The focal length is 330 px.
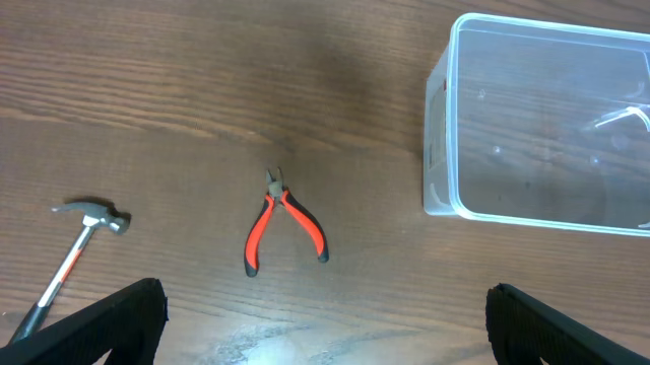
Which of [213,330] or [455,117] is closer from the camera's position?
[455,117]

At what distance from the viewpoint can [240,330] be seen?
31.9 centimetres

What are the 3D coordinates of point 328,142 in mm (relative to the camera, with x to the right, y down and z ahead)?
(2, -44, 362)

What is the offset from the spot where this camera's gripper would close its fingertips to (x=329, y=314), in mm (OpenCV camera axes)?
(3, 98, 233)

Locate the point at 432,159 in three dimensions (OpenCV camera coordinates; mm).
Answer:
(105, -23, 330)

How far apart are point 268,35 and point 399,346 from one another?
0.366 metres

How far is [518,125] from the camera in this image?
384 mm

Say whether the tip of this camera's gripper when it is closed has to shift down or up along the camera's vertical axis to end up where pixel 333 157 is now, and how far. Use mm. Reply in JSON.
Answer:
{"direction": "up", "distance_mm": 61}

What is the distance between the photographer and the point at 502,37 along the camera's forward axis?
0.308m

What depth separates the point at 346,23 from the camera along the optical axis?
391 mm

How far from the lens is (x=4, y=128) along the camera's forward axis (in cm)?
33.7

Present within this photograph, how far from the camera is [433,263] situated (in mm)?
346

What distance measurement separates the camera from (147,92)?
1.169 ft

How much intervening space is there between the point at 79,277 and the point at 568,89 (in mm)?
575

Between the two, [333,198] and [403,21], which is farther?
[403,21]

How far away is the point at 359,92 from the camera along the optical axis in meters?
0.376

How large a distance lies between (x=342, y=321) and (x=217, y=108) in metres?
0.260

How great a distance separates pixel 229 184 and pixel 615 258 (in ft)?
1.423

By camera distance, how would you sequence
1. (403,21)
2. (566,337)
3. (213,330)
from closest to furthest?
(566,337), (213,330), (403,21)

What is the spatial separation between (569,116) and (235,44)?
0.404 m

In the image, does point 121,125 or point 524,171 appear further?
point 524,171

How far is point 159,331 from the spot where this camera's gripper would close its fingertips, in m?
0.049

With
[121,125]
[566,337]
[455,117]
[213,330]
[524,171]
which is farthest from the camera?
[524,171]

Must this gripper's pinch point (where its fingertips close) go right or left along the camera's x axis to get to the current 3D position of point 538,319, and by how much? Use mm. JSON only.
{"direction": "right", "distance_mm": 48}

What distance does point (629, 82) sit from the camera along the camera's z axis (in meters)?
0.370

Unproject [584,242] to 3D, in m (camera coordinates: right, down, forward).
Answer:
(0.288, 0.067, 0.365)

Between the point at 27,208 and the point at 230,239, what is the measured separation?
202mm
